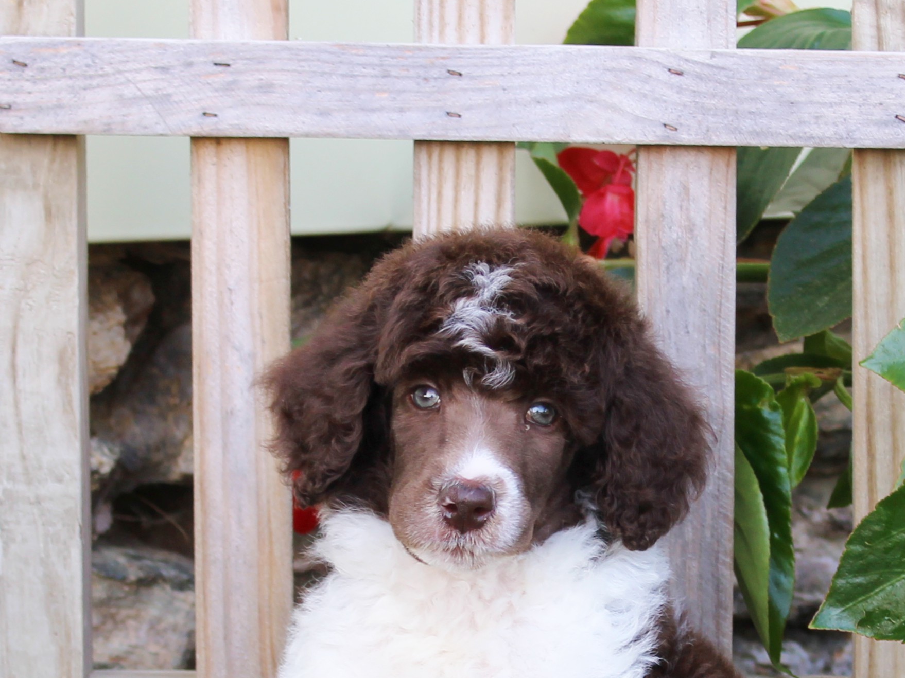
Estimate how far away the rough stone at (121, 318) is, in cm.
183.4
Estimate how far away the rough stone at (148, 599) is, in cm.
183.6
